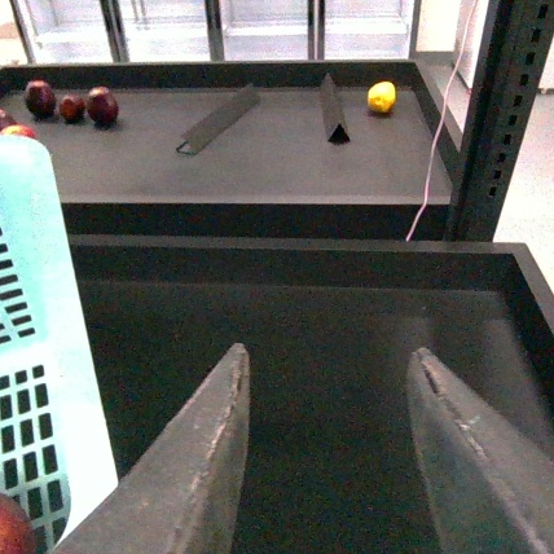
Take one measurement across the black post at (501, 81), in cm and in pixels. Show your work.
Actual size ~ 7.3 cm
Edge pixels: (477, 74), (536, 92)
Apparent size = sqrt((536 - 477)**2 + (92 - 74)**2) = 62 px
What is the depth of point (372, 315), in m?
0.713
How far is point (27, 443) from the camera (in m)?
0.397
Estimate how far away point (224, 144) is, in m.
1.136
